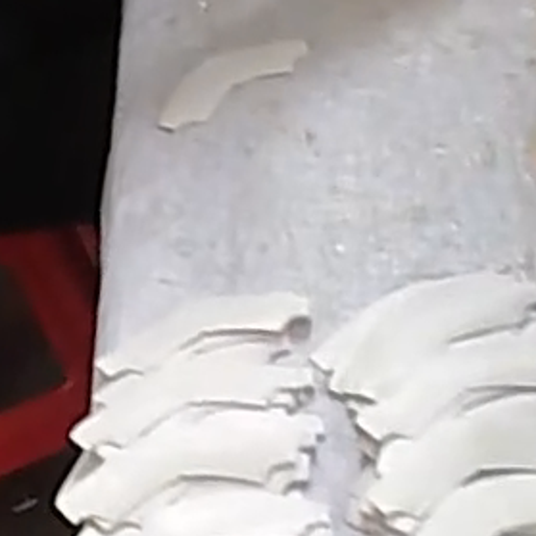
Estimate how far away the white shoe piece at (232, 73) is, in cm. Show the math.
Endpoints: (158, 125), (305, 41)
Actual size ≈ 11.2 cm
Apparent size = sqrt((305 - 158)^2 + (125 - 41)^2) = 169 px
Focal length ≈ 1130 px
Distance from the camera = focal length * actual size / apparent size = 1130 * 11.2 / 169 = 74.9 cm
